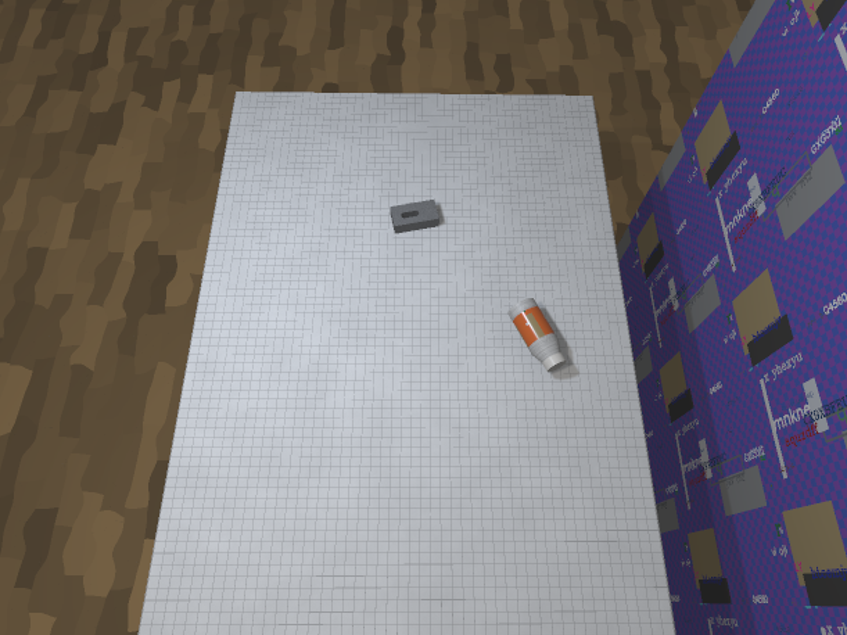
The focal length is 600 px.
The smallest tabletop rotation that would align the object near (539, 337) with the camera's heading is 26 deg.
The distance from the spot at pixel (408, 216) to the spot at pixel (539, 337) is 28.5cm.
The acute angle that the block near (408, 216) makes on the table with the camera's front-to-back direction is 77 deg.
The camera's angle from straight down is 25 deg.
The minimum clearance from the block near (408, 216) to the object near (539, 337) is 18.4cm.
